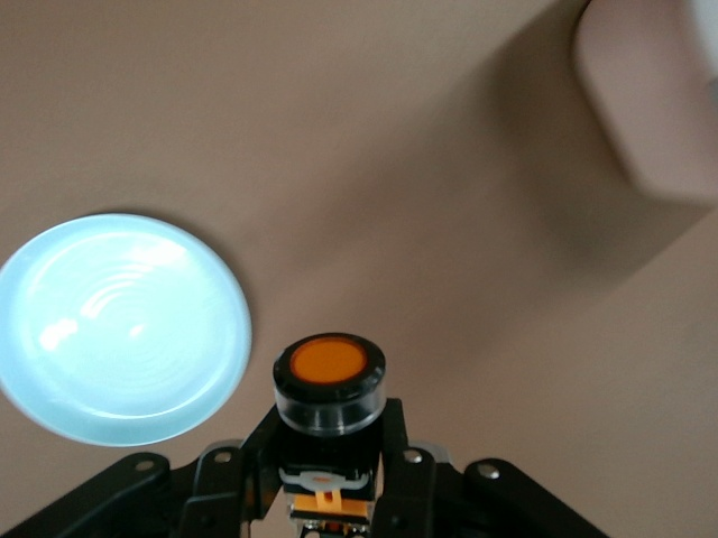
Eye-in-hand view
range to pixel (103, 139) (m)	0.32
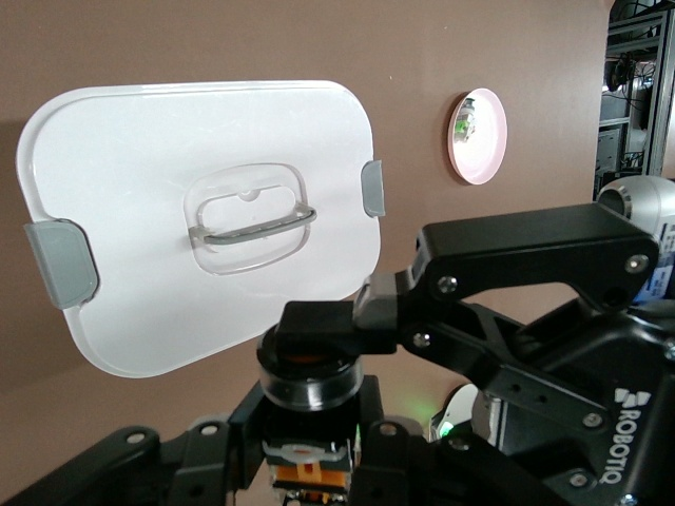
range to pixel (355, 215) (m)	0.46
